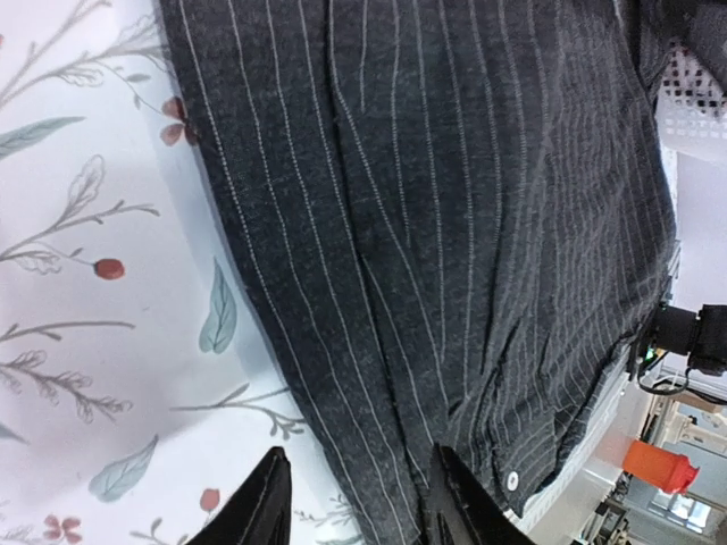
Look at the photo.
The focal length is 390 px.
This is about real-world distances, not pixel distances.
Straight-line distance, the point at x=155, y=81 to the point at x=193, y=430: 9.9 centimetres.
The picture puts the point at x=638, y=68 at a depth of 25.0 centimetres.
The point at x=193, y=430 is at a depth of 10.3 centimetres.
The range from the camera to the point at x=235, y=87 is 8.4 centimetres.
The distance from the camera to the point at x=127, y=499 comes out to 9.2 centimetres.
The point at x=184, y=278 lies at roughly 9.5 centimetres from the camera.
